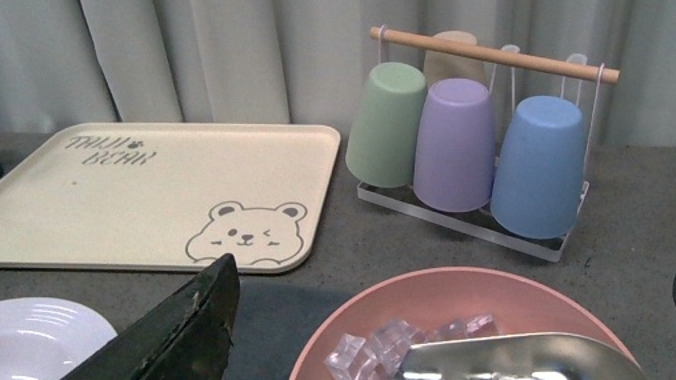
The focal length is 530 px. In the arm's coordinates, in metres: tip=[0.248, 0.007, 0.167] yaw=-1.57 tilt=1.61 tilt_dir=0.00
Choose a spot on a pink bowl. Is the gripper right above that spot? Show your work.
Pink bowl: at (430, 296)
Spot straight below the gripper: below the picture
Gap right in the picture ≈ 0.005 m
Gap up in the picture ≈ 0.197 m
Picture right, in the arm's axes = (cos(yaw), sin(yaw)) = (cos(-1.57), sin(-1.57)) = (0.001, -1.000)
Picture up, in the arm's axes = (-sin(yaw), cos(yaw)) = (1.000, 0.001)
Move = gap right × picture right + gap up × picture up = 0.005 × (0.001, -1.000) + 0.197 × (1.000, 0.001) = (0.197, -0.005) m
Goal = tip + move = (0.248, 0.007) + (0.197, -0.005) = (0.445, 0.002) m
Length of the move = √(0.197² + (-0.005)²) = 0.197 m
Lined up (within 0.02 m)? 0.197 ≥ 0.02, so no
